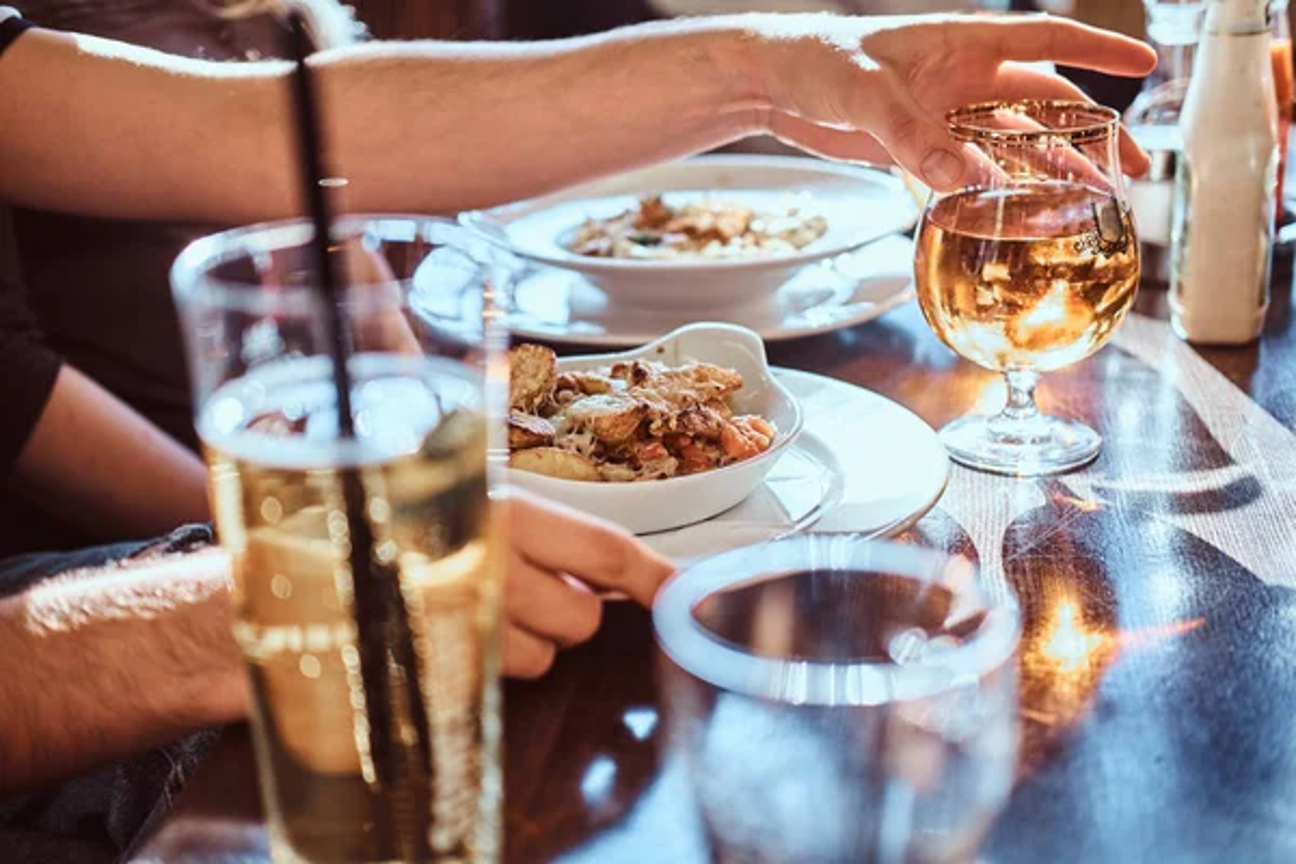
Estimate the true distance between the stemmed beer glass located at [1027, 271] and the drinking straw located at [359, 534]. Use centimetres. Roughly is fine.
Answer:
33 centimetres.
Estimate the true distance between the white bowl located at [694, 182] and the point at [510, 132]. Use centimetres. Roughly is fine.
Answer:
15 centimetres.
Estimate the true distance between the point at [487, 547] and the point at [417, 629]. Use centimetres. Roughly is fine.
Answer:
3 centimetres.
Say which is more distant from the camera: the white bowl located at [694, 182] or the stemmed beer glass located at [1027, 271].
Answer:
The white bowl.
